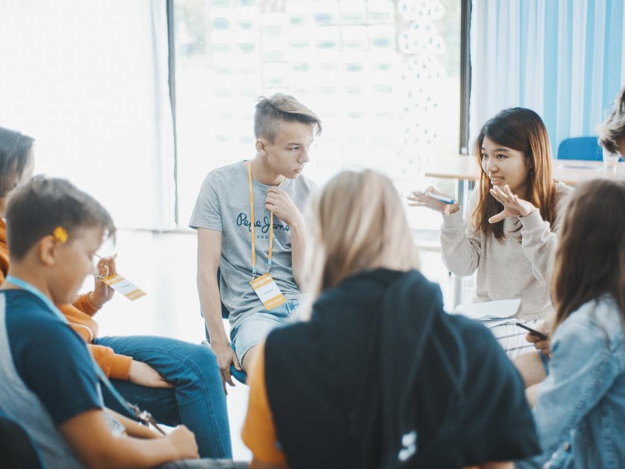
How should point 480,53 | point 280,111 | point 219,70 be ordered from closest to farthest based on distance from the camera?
point 280,111
point 480,53
point 219,70

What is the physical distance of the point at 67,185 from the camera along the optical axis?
135cm

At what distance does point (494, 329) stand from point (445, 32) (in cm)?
393

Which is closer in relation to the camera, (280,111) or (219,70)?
(280,111)

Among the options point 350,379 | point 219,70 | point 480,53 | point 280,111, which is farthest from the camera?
point 219,70

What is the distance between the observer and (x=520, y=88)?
197 inches

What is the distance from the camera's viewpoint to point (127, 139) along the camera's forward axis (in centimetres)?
601

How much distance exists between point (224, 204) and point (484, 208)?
97cm

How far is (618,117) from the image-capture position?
2.20m

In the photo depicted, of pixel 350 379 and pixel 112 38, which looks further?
pixel 112 38

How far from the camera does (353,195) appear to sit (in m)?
1.13

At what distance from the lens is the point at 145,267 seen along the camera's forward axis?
5.10 meters

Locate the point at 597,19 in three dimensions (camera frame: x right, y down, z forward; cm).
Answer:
(210, -159, 469)

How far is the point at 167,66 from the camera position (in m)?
5.95

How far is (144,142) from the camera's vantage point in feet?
19.6

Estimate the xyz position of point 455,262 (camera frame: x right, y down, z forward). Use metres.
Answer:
(0.54, 0.10, 2.39)

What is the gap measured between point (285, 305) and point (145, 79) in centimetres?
429

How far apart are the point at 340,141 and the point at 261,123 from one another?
359 cm

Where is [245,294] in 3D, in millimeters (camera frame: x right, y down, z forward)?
(-242, 216, 2269)

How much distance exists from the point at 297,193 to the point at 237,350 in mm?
655

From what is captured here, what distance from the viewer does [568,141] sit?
4.28 m

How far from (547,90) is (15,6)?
4866 millimetres
